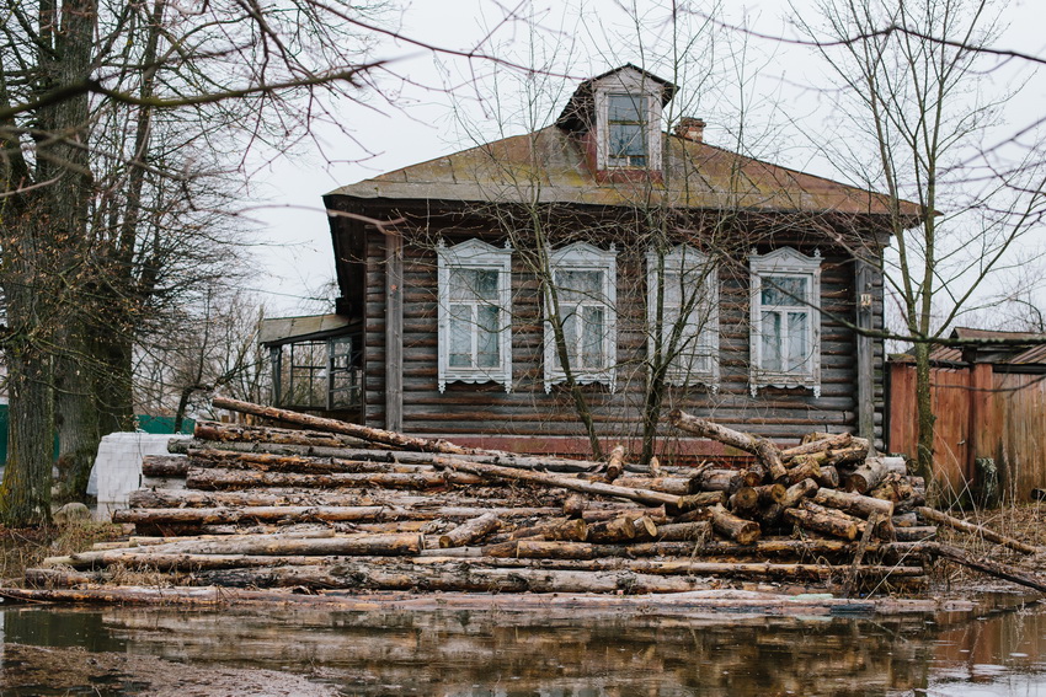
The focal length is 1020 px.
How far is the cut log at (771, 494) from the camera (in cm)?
953.9
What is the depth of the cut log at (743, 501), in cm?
954.7
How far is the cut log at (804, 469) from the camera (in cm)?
987.5
